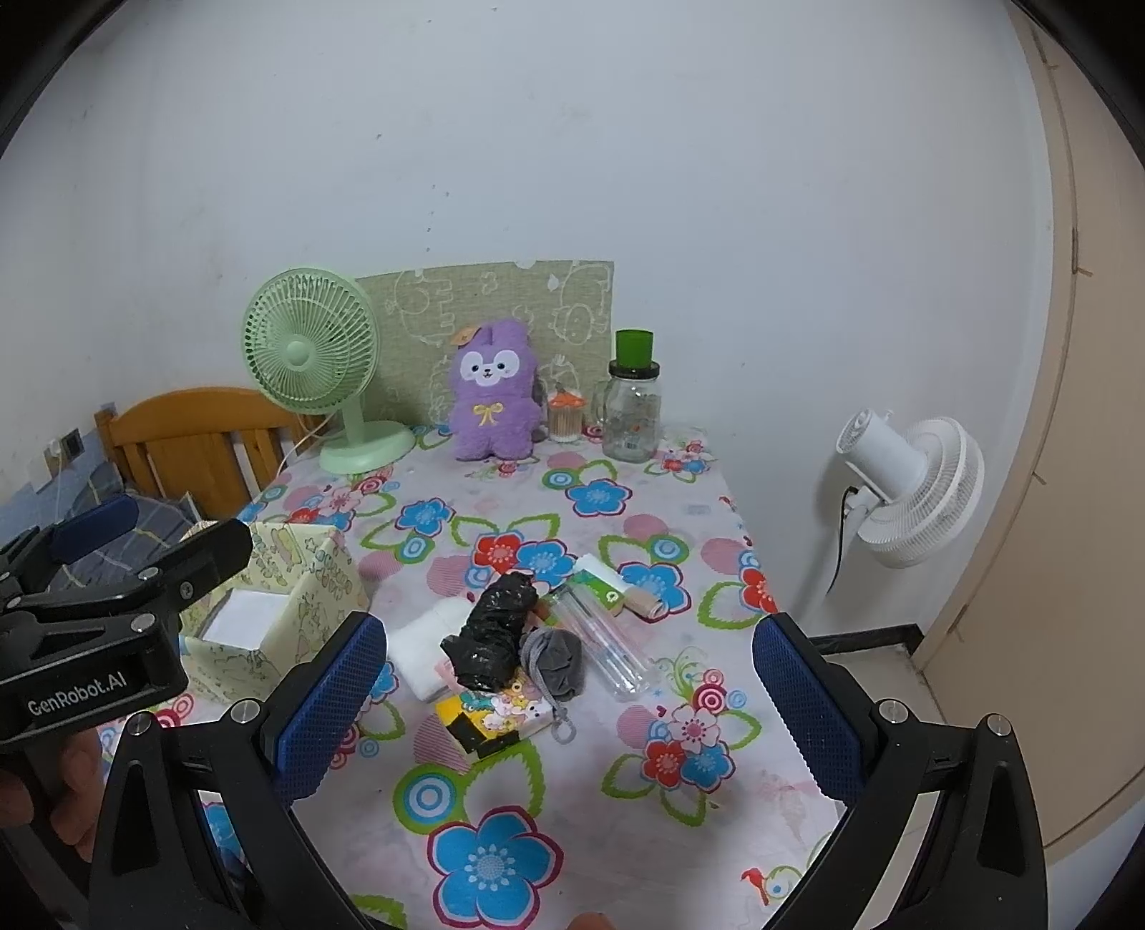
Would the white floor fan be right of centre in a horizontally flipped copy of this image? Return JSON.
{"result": "no"}

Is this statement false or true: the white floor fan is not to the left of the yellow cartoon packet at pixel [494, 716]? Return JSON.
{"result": "true"}

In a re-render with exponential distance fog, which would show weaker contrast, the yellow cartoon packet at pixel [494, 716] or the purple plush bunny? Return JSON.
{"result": "the purple plush bunny"}

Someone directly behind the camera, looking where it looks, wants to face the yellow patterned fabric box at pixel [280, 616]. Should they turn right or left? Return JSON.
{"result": "left"}

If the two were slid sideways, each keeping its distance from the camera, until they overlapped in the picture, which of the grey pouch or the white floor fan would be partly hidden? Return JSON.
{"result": "the white floor fan"}

